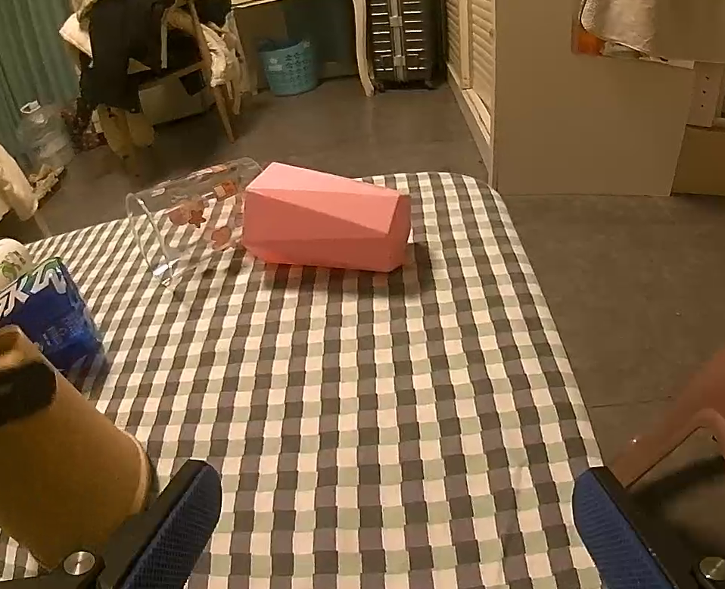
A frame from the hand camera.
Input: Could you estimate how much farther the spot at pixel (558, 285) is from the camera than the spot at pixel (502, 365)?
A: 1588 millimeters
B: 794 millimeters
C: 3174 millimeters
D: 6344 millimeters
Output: B
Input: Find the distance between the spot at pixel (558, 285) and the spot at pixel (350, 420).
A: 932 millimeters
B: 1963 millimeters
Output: A
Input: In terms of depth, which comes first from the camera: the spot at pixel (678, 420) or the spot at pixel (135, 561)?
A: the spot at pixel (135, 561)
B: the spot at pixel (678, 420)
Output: A
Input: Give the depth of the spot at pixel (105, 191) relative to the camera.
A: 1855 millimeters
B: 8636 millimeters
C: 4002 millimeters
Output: A
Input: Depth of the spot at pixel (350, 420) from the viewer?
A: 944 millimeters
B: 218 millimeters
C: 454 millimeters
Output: B
